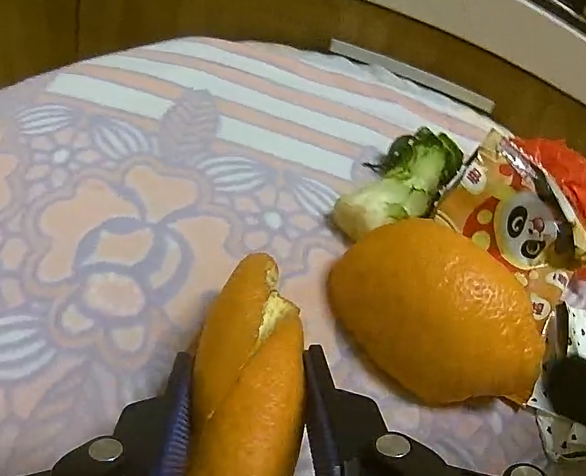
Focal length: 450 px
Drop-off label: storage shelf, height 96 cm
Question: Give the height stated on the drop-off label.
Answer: The label gives a height of 96 cm.

Question: farther from camera: the surface at (510, 261) or the surface at (444, 118)?
Answer: The surface at (444, 118).

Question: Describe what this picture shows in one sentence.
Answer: A robot gripper is over a pale floral-patterned cloth, with a long orange item between its dark fingers and a rounded orange item, a piece of broccoli and a shiny snack-style packet nearby.

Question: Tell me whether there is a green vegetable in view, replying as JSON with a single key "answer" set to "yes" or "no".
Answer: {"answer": "yes"}

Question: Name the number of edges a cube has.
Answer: A cube has 12 edges.

Question: What's farther from the viewpoint: the surface at (553, 298) or the surface at (471, 463)?
Answer: The surface at (553, 298).

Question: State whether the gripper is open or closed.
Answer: The gripper is partly open, with its fingers on either side of a long orange item.

Question: Which of the point at (244, 389) and the surface at (383, 319) is at the front, depth-wise?
Answer: The point at (244, 389).

